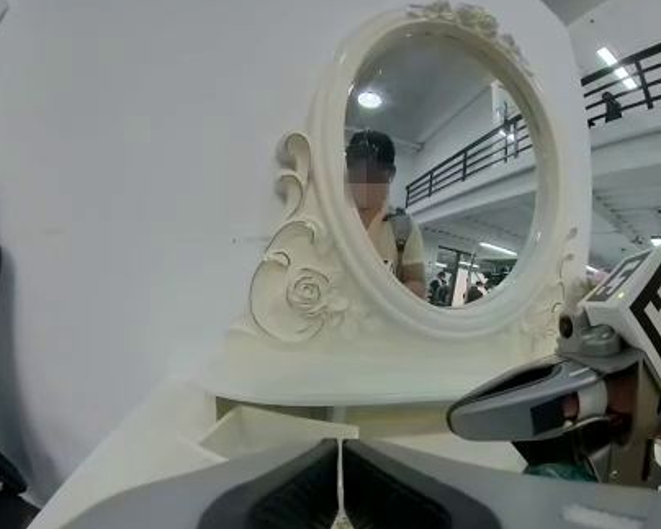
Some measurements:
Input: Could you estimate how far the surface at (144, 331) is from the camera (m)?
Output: Around 0.362 m.
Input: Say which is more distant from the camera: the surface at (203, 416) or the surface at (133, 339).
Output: The surface at (133, 339).
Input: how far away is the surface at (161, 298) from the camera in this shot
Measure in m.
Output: Around 0.368 m.
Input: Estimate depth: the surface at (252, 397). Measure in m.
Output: Around 0.225 m.
